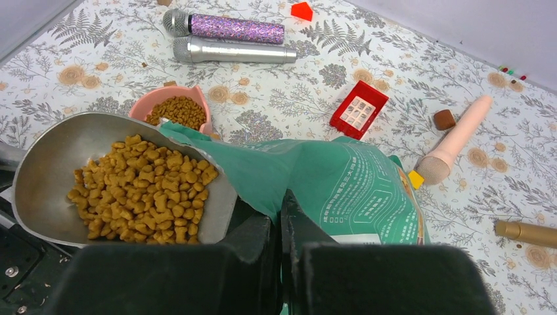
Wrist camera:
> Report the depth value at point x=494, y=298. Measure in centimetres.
42.9 cm.
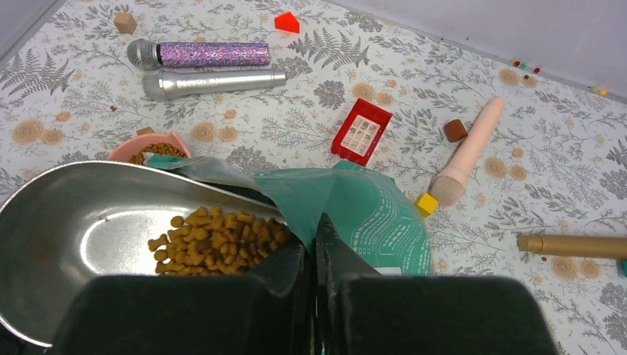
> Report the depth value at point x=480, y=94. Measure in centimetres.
59.5 cm.
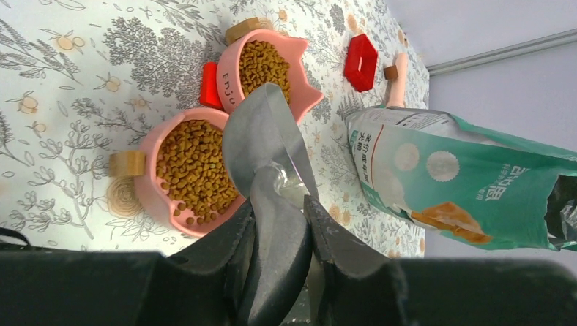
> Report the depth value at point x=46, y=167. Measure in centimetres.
24.9 cm.
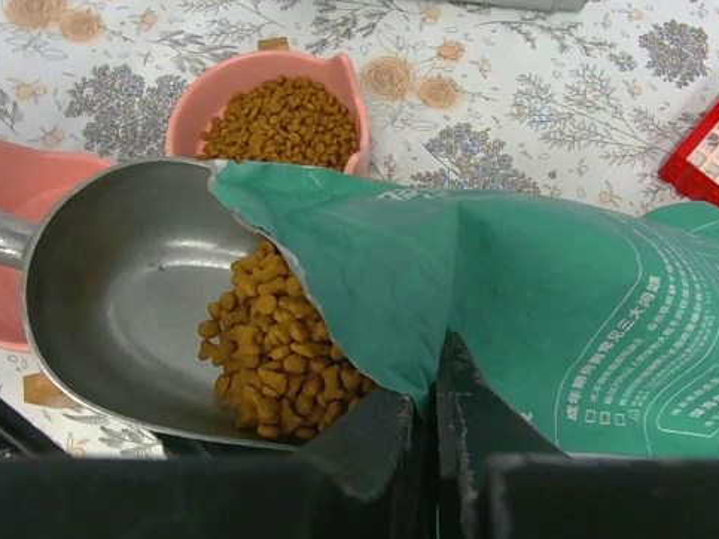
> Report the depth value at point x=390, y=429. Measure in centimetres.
8.9 cm.
